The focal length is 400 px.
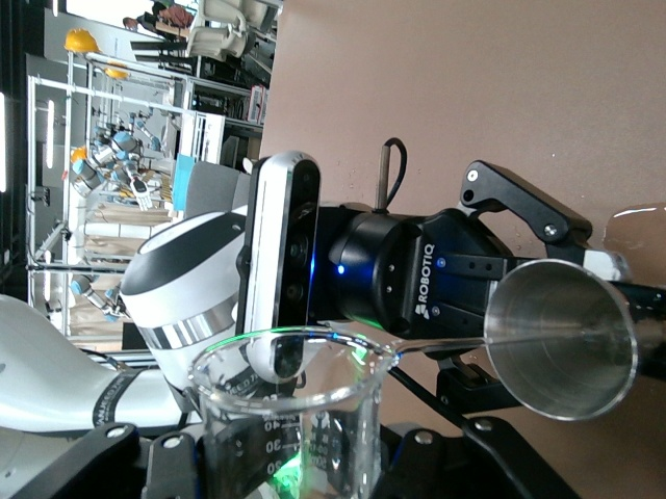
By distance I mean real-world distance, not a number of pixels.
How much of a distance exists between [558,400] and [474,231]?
7.5 cm

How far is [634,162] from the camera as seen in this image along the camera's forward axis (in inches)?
11.66

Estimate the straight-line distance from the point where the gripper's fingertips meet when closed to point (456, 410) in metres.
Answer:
0.066

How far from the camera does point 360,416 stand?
106 millimetres

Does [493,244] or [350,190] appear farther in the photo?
[350,190]

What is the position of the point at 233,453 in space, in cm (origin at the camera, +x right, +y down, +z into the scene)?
(-2.5, 5.0, 9.9)

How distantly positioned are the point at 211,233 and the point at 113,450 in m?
0.205

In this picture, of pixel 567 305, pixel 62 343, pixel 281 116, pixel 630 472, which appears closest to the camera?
pixel 567 305

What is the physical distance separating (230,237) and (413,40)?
17.11 inches

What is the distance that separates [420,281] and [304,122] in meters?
0.816

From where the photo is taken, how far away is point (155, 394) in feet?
1.201

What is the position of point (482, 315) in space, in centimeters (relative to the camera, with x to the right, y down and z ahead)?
(5.9, 2.6, 16.0)

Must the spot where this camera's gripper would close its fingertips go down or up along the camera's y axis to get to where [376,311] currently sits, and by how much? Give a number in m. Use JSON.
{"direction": "up", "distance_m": 0.031}

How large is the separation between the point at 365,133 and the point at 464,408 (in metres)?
0.560

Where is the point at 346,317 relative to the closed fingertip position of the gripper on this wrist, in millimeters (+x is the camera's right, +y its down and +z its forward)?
(16, -24, 55)

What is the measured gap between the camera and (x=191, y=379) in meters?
0.110

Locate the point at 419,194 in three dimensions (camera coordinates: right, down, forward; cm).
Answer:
(11.0, -7.4, 52.6)

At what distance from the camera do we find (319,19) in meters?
0.884

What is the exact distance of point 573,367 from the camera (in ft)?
0.379

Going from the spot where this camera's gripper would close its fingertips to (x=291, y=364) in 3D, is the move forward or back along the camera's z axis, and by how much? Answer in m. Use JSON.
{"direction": "back", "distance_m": 0.024}

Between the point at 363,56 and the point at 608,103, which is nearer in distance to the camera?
the point at 608,103

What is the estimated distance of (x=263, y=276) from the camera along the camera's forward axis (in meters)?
0.182

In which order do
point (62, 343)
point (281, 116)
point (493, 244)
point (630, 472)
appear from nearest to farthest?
point (493, 244), point (630, 472), point (62, 343), point (281, 116)

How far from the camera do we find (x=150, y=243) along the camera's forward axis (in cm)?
29.3

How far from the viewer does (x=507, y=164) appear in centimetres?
40.2

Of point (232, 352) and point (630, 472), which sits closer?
point (232, 352)

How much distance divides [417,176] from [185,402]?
38.1 cm
